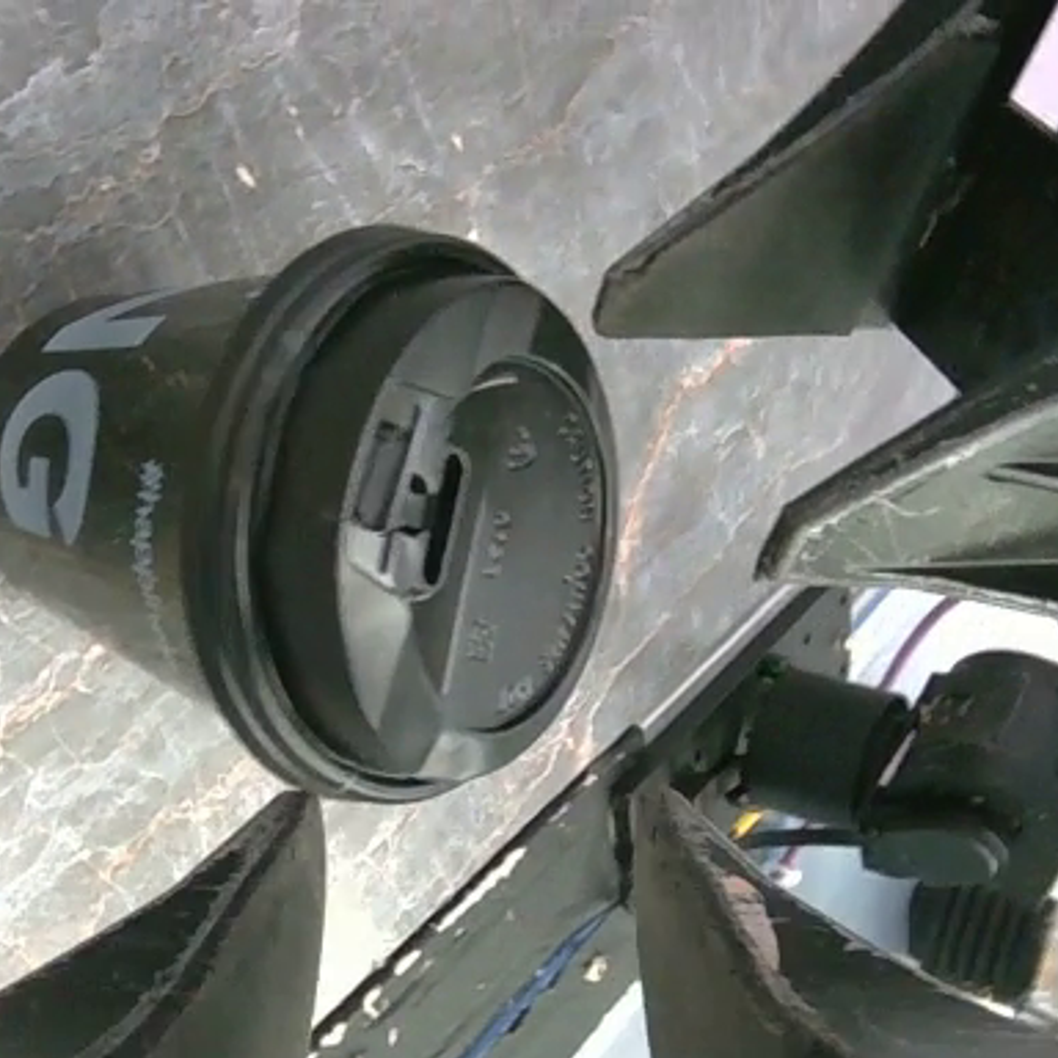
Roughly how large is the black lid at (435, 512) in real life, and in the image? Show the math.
Real size ≈ 7.4 cm
Edges: (435, 274), (435, 783)
Size in pixels = 783 - 274 = 509 px
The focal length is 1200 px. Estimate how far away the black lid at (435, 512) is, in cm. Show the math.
Distance = focal length · real size / size in pixels = 1200 · 7.4 / 509 = 17.4 cm
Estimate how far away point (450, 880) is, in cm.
38.5
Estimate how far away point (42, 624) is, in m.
0.247
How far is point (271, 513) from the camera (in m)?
0.155
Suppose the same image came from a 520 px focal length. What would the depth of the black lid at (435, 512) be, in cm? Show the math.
Distance = focal length · real size / size in pixels = 520 · 7.4 / 509 = 7.6 cm
